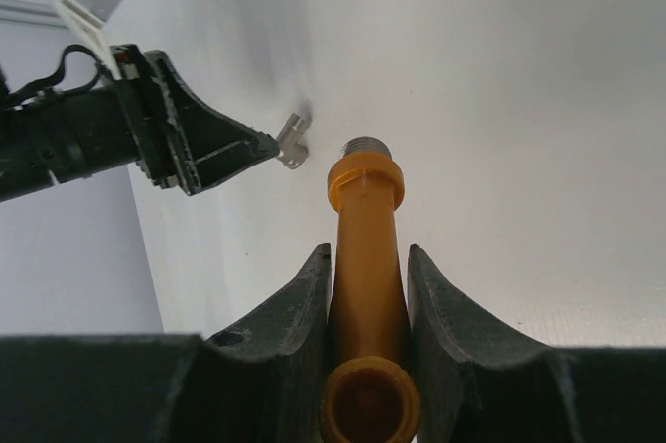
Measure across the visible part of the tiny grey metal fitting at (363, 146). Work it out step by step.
Physical size ≈ 1.6 cm
Edge pixels: (344, 146), (387, 147)
Apparent size = √((387 - 344)² + (147 - 146)²) = 43 px
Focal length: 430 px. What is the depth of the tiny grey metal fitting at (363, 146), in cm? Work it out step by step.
Depth = focal length × physical size / apparent size = 430 × 1.6 / 43 = 16.0 cm
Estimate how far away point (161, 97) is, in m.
0.287
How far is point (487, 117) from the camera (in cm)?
28.2
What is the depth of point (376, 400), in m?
0.090
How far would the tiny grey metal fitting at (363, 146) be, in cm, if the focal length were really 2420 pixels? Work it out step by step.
Depth = focal length × physical size / apparent size = 2420 × 1.6 / 43 = 90.0 cm
